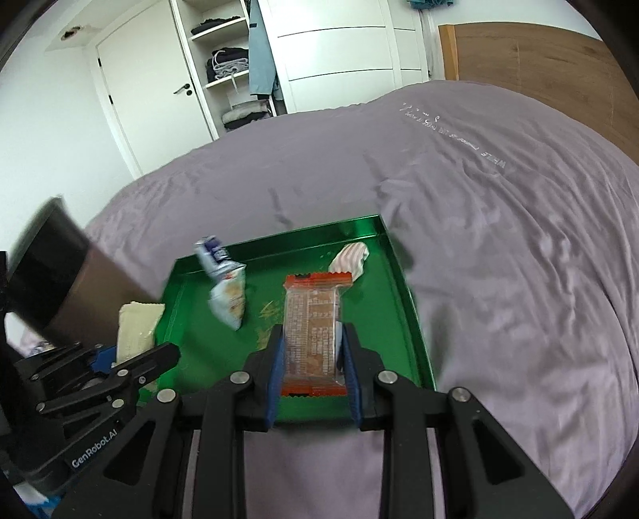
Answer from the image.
Report the point-to-point distance between the spot at (223,134) and the spot at (376,330).
A) 152.6 centimetres
B) 281.8 centimetres
A
Can you see whether the spot at (420,367) or the spot at (400,109) is farther from the camera?
A) the spot at (400,109)
B) the spot at (420,367)
A
What's the straight distance from the spot at (403,318) over to the spot at (400,109)?
A) 138.9 centimetres
B) 76.3 centimetres
C) 253.0 centimetres
B
Estimate depth: the spot at (241,106).
A) 39.6 centimetres
B) 21.4 centimetres
C) 73.2 centimetres
D) 135.5 centimetres
D
How far from the spot at (186,416) is the spot at (241,106)?
A) 178.2 centimetres
B) 83.3 centimetres
A
Who's closer to the camera, the spot at (403,318) or the spot at (186,416)?
A) the spot at (186,416)
B) the spot at (403,318)
A
i need the depth for the spot at (376,330)
A) 22.2 centimetres
B) 2.7 centimetres
C) 11.0 centimetres
D) 5.4 centimetres
A
Check whether the distance from the camera to the spot at (223,134) is below 60 centimetres.
A) No
B) Yes
A
